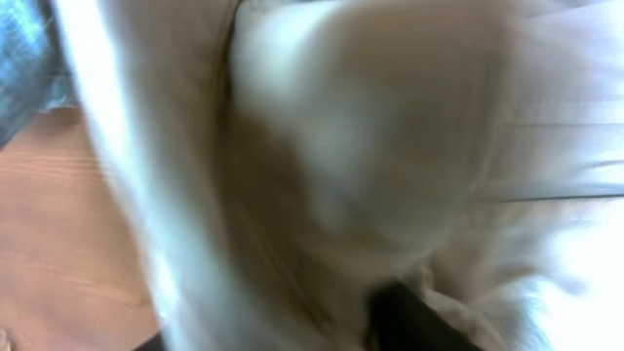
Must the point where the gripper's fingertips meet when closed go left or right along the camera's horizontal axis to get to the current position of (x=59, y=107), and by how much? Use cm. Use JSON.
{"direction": "left", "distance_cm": 27.5}

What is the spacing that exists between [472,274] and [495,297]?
0.017 meters

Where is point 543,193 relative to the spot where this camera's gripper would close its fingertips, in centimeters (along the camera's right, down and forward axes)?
(11.4, -2.5, 5.7)

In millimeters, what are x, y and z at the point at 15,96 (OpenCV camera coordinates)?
(-270, -72, 288)

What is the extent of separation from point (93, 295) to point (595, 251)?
49.3 cm

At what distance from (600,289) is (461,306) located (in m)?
0.063

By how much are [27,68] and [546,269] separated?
0.419m

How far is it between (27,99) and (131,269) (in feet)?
0.640

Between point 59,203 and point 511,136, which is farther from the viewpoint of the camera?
point 59,203

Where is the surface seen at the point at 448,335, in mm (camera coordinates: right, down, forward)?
(27, 31, 61)

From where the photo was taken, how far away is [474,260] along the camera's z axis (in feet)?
0.568

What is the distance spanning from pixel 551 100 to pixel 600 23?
0.113 feet

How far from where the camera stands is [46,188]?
1.310ft

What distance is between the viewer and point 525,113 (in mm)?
147

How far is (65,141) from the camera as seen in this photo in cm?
35.6

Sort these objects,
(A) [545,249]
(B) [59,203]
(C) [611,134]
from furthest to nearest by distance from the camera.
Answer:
(B) [59,203] > (A) [545,249] > (C) [611,134]

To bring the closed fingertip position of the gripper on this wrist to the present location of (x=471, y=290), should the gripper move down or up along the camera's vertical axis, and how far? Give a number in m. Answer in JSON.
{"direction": "down", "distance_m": 0.030}

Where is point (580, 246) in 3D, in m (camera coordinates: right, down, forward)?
(0.129, 0.034, 0.149)

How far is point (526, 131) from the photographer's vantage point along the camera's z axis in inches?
5.85

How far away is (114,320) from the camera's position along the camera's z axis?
38.5cm

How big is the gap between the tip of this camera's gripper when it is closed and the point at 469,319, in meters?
0.134

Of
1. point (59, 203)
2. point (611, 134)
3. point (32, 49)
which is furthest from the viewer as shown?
point (59, 203)

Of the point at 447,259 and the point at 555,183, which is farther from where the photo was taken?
the point at 447,259

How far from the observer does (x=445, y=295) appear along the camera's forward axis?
0.183m

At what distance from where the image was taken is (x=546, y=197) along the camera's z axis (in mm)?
151

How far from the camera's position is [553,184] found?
149 mm

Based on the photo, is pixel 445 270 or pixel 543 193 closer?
pixel 543 193
